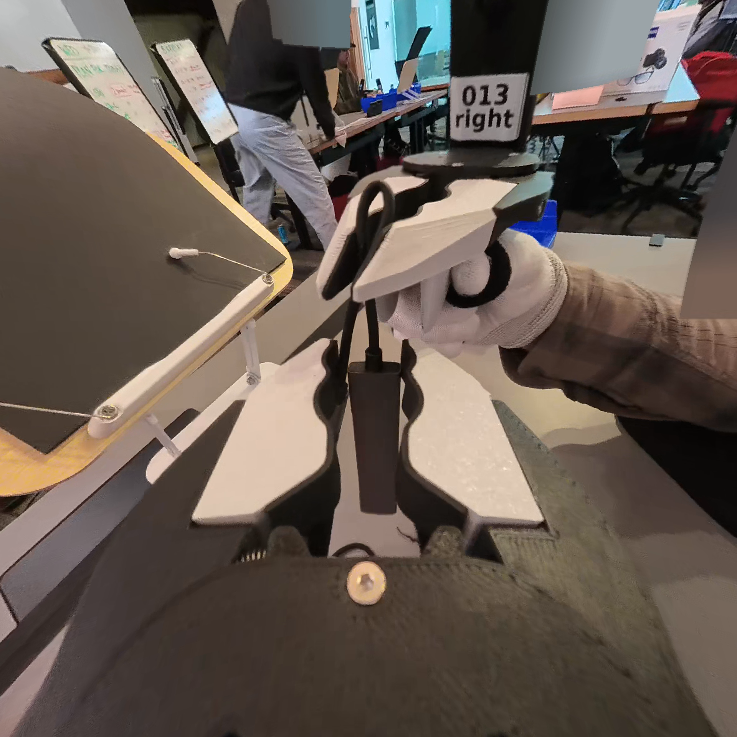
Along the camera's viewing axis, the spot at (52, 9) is 283 centimetres out.
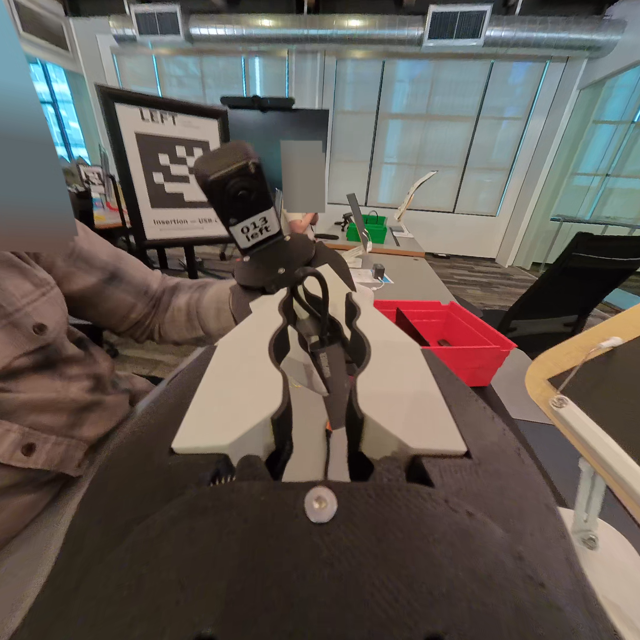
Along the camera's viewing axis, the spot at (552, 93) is 381 centimetres out.
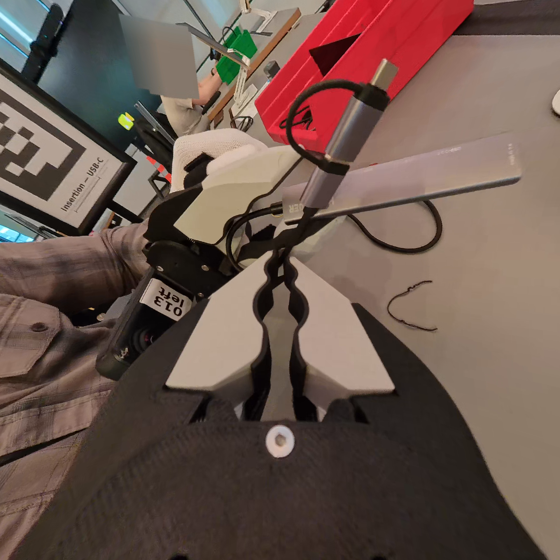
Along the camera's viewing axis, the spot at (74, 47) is 247 centimetres out.
